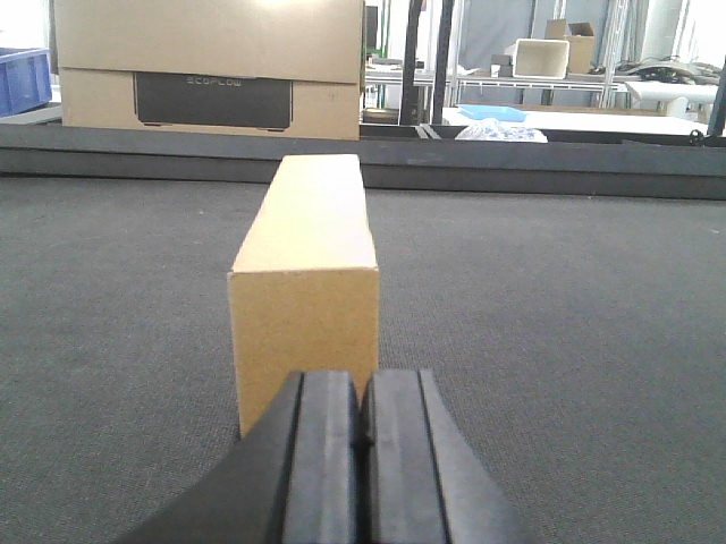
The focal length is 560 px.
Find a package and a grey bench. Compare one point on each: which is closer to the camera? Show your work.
Package: pixel (307, 285), depth ~ 20.4 cm
Grey bench: pixel (567, 329), depth ~ 48.7 cm
Compare the depths: 20.4 < 48.7
Answer: package
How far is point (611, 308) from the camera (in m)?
0.528
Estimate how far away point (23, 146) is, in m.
0.867
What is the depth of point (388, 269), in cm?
59.8
